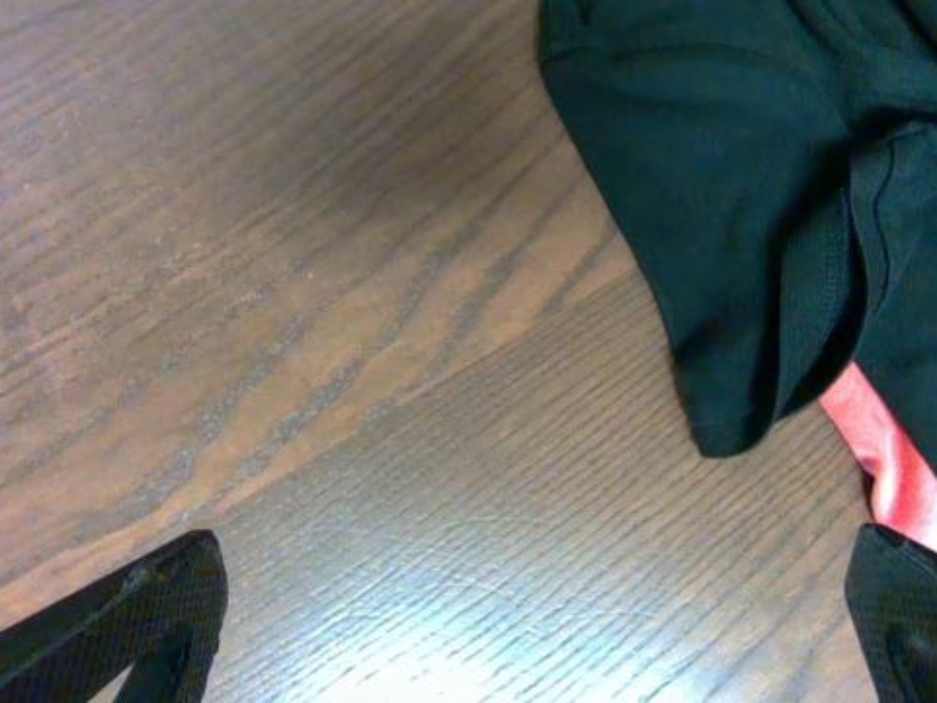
**In 3D, how far are the fingertips from the black garment at (873, 163), in m? No need to be exact. Format: JSON**
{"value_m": 0.22}

